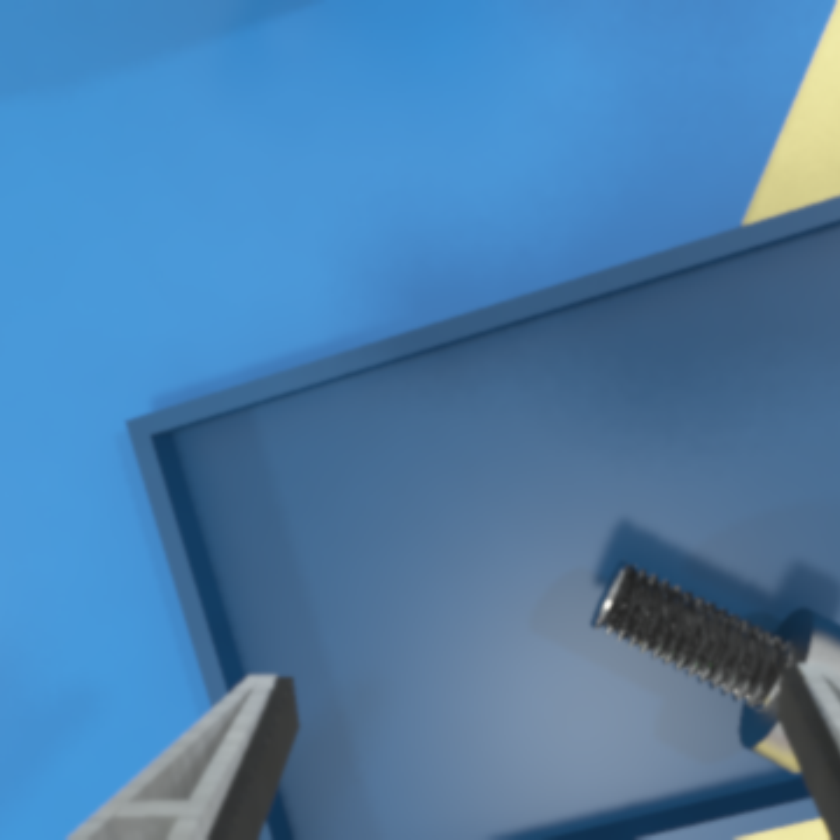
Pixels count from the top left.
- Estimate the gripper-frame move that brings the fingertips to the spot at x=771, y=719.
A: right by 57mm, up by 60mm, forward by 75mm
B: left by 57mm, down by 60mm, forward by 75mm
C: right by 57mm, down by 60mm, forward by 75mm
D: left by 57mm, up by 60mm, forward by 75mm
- C
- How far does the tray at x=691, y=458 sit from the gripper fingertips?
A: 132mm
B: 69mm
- A
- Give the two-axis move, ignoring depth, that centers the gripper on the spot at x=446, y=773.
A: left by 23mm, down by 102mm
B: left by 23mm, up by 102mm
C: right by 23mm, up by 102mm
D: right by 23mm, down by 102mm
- A
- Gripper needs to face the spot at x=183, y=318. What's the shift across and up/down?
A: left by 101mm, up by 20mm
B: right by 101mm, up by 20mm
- A
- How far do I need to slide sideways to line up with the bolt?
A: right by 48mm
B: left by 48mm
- A
